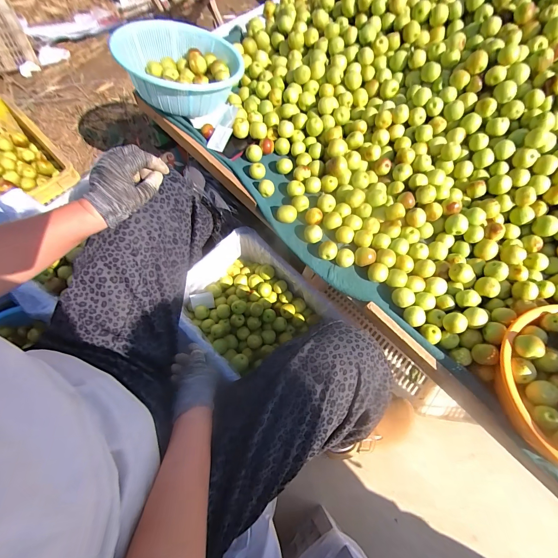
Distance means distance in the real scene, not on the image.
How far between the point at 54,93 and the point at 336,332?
144.4 centimetres

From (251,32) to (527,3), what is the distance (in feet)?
1.982

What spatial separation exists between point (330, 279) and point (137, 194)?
35.8 centimetres

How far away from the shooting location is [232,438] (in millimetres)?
388

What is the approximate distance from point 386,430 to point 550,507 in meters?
0.543

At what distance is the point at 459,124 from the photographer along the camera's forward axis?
0.643 metres

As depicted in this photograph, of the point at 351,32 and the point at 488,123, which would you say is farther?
the point at 351,32

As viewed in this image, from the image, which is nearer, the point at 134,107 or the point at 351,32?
the point at 351,32

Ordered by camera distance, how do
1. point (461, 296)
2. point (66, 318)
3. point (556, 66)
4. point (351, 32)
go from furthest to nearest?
point (351, 32) > point (556, 66) > point (461, 296) > point (66, 318)

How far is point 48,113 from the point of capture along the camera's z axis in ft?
3.706

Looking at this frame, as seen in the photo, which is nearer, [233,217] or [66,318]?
[66,318]

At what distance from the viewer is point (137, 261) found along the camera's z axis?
1.519ft

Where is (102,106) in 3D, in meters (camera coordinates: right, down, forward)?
(-0.680, -0.664, 1.153)

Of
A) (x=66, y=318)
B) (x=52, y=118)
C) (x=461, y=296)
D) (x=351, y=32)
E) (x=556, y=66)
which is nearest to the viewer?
(x=66, y=318)

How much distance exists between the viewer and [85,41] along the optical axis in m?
1.359

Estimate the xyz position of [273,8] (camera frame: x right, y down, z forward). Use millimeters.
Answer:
(-15, -741, 813)

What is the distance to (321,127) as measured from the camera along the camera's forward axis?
0.664 metres

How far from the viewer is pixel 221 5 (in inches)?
61.17

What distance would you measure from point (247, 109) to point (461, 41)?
489mm

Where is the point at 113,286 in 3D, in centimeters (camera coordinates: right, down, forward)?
(-25.3, 1.2, 45.5)

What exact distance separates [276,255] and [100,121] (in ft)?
3.081

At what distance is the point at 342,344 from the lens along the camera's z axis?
0.416 meters

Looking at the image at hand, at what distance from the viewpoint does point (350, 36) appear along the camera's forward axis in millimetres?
713
